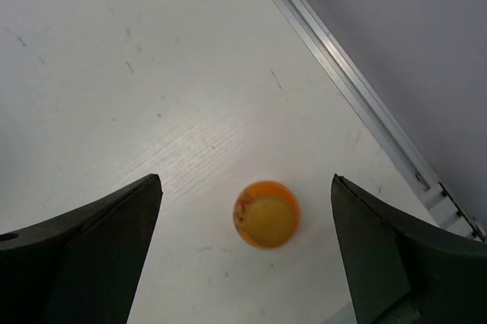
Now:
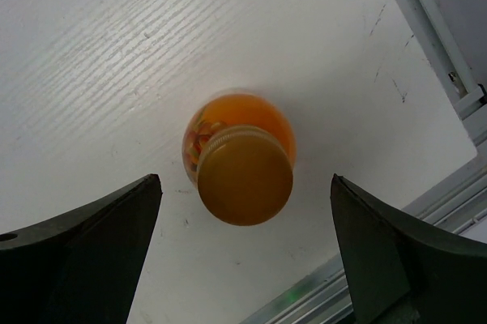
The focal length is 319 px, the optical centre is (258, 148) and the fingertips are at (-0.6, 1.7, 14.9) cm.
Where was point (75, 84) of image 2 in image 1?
[167, 175]
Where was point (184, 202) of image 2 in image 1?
[227, 259]
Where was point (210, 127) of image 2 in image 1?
[251, 196]
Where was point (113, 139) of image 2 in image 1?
[185, 211]
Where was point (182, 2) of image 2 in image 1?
[236, 129]
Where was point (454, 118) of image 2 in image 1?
[420, 206]
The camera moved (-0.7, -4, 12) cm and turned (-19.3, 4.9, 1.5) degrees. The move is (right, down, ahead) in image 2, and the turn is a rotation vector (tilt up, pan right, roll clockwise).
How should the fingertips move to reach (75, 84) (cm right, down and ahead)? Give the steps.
Same point in image 1: (167, 175)
Lens distortion: small
Corrected for the turn = (167, 175) rotated by (19.3, -4.9, -1.5) degrees = (133, 68)
Parallax in x = 133 - 75 = 58 px
Pixels from centre = 133 - 258 = -125 px
Depth = (focal length · move right - pixels from centre · move ahead) / parallax = (319 · (-0.7) - (-125) · 12) / 58 = (-223.3 - (-1500)) / 58 = 1276.7 / 58 = 22.0 cm
Right of the camera ≈ -12.8 cm
Down from the camera ≈ -4.5 cm
From the fingertips = (right, down, depth) - fingertips = (-12.8, -4.5, 22.0) - (-0.6, 1.7, 14.9) = (-12.2, -6.2, 7.1) cm
Between the fingers? no
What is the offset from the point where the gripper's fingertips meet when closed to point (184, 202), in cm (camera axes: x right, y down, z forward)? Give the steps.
Same point in image 1: (227, 259)
Lens distortion: small
Corrected for the turn = (227, 259) rotated by (19.3, -4.9, -1.5) degrees = (203, 149)
Parallax in y = 149 - 202 = -53 px
Pixels from centre = 149 - 148 = 1 px
Depth = (focal length · move down - pixels from centre · move ahead) / parallax = (319 · (-4) - 1 · 12) / (-53) = (-1276 - 12) / (-53) = -1288 / (-53) = 24.3 cm
Right of the camera = (x - centre x) · depth / focal length = (184 - 258) · 24.3 / 319 = -5.6 cm
Down from the camera = (y - centre y) · depth / focal length = (202 - 148) · 24.3 / 319 = 4.1 cm
From the fingertips = (right, down, depth) - fingertips = (-5.6, 4.1, 24.3) - (-0.6, 1.7, 14.9) = (-5.0, 2.4, 9.4) cm
Between the fingers? no
